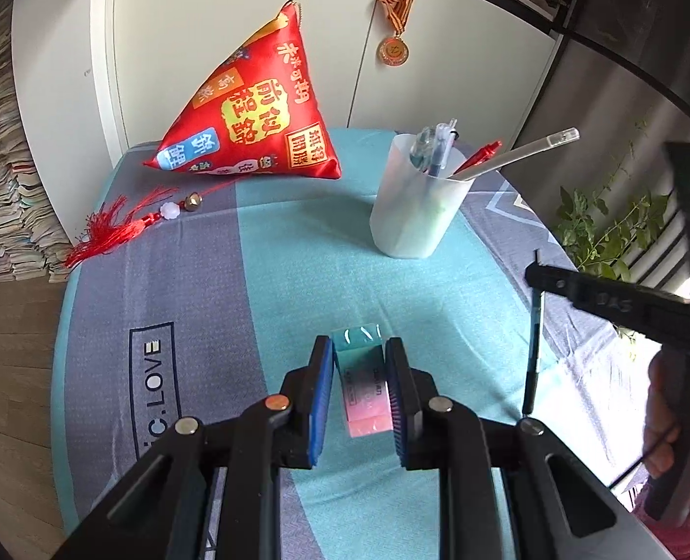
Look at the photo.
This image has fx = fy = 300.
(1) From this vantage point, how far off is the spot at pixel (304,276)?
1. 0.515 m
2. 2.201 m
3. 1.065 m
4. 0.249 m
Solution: 4.
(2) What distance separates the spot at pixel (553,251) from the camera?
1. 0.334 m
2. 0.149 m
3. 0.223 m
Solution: 1.
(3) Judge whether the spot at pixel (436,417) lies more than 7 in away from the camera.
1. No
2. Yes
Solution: 1.
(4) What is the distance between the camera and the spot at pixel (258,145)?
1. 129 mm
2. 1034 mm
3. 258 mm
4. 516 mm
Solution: 3.
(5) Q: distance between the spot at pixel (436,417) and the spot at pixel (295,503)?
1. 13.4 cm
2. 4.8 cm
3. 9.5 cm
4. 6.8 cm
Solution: 1.
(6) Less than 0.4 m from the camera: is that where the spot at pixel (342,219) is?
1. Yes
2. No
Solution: 1.
